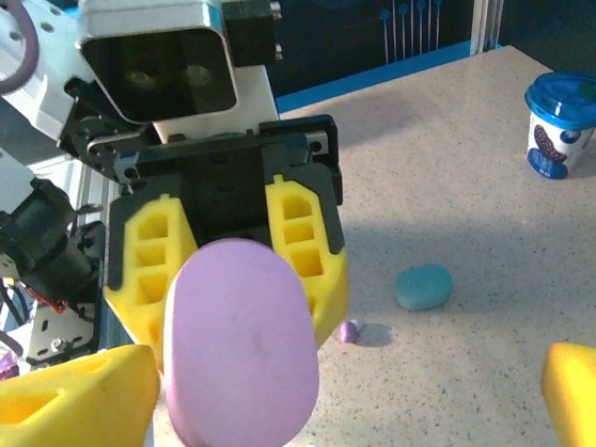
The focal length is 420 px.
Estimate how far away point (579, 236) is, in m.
0.469
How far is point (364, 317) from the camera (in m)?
0.430
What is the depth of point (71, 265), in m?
0.464
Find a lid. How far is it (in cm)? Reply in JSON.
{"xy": [573, 100], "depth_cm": 46.8}
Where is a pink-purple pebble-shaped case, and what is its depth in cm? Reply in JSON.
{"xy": [240, 350], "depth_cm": 10.7}
